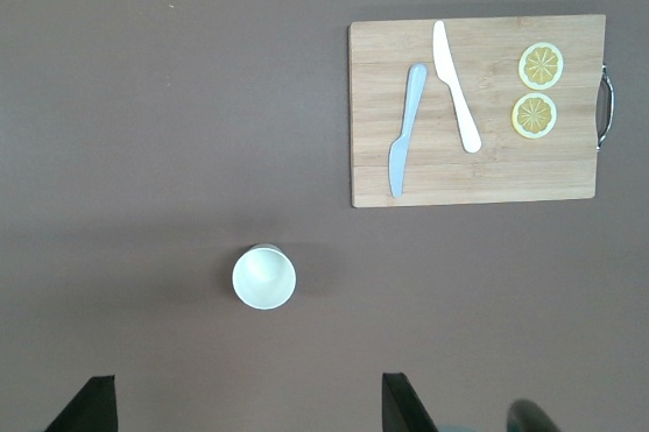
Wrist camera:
Prompt: How far does the hand have to reach forward to get level with the cup?
1: 431 mm 2: 230 mm
Response: 1

Prompt: Does the direction the gripper faces take it within 40 mm of the cup?
1: Yes 2: No
Response: 2

